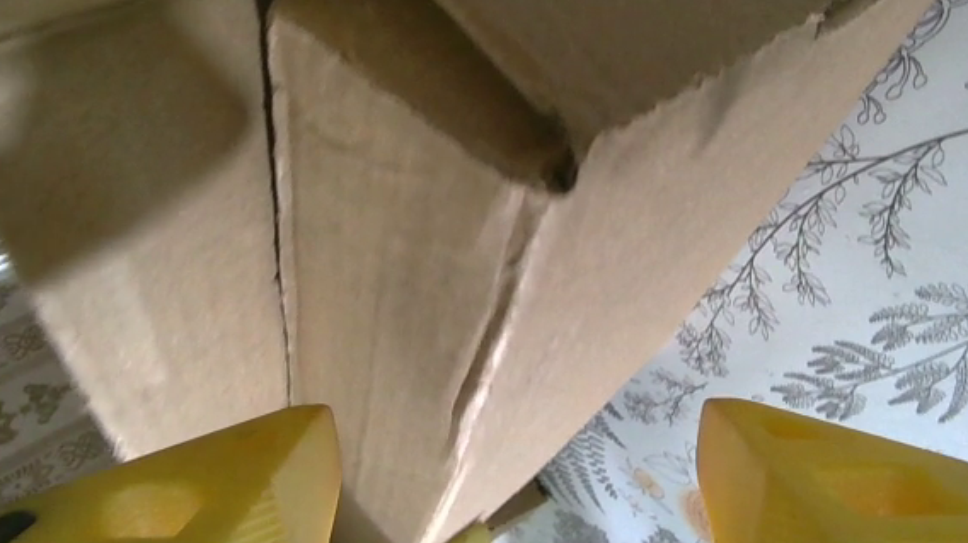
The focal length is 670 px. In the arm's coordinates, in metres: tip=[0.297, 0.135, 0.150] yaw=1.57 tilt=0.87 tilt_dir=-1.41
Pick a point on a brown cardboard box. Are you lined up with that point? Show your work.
Brown cardboard box: pixel (428, 217)
Spot straight below the gripper: (918, 130)
Offset right in the image ≈ -0.004 m
Offset up in the image ≈ 0.039 m, ignoring height (the point only appears below the landing spot because of the viewpoint)
Image right, in the arm's axes = (cos(yaw), sin(yaw)) = (cos(1.57), sin(1.57)) = (0.001, 1.000)
Image up, in the arm's axes = (-sin(yaw), cos(yaw)) = (-1.000, 0.001)
Move = offset right × image right + offset up × image up = -0.004 × (0.001, 1.000) + 0.039 × (-1.000, 0.001) = (-0.039, -0.004) m
Goal = tip + move = (0.297, 0.135) + (-0.039, -0.004) = (0.258, 0.131) m
Length of the move = √((-0.039)² + (-0.004)²) = 0.039 m
Lined up (within 0.02 m)? 0.039 ≥ 0.02, so no
